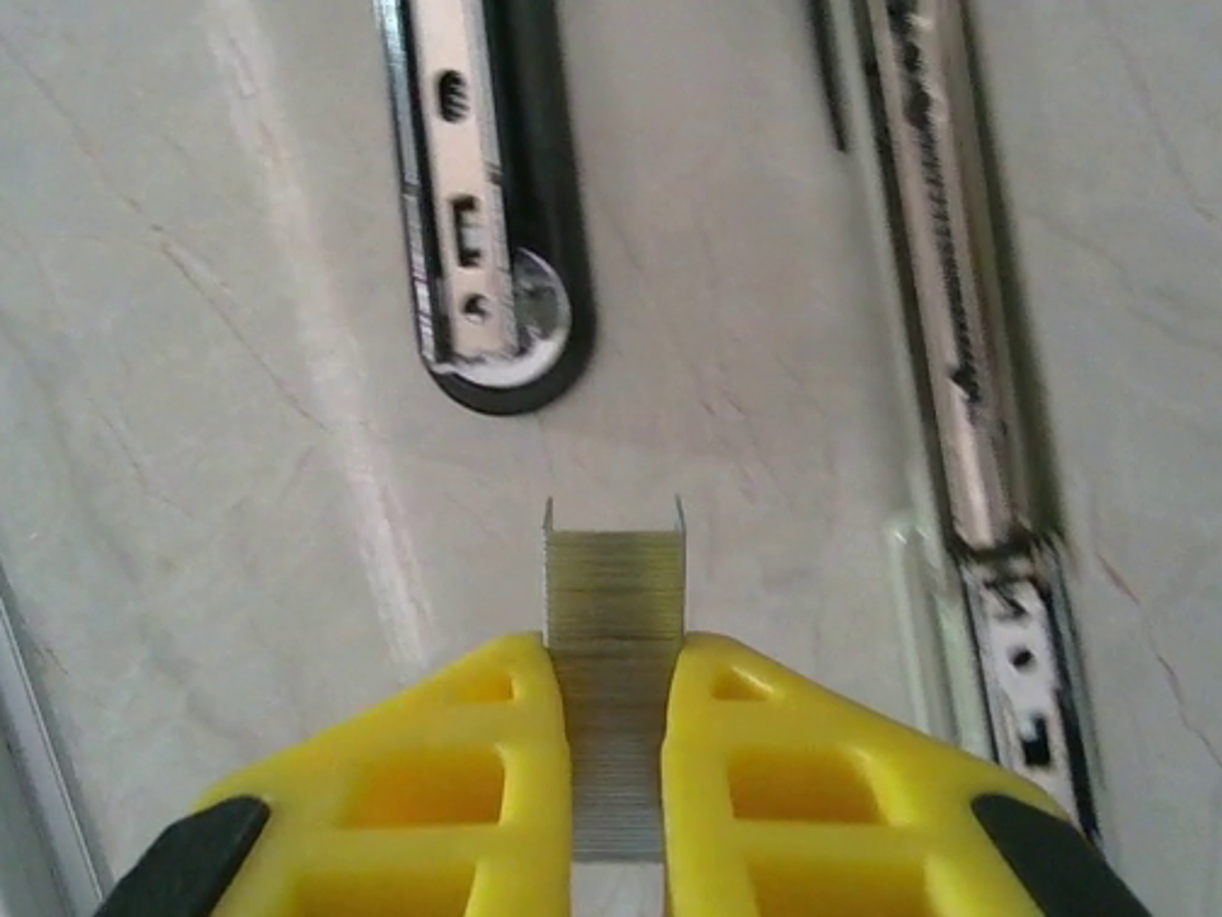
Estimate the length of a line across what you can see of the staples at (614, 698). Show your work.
Physical size: about 3.0 cm
Edge pixels: (614, 532), (614, 862)
Apparent size = 862 - 532 = 330 px
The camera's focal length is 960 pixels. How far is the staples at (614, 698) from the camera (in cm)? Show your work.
Depth = focal length * physical size / apparent size = 960 * 3.0 / 330 = 8.7 cm
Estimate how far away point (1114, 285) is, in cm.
18.2
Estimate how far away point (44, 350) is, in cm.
21.2
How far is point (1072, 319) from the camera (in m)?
0.18
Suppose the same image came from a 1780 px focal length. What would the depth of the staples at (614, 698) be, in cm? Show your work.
Depth = focal length * physical size / apparent size = 1780 * 3.0 / 330 = 16.2 cm
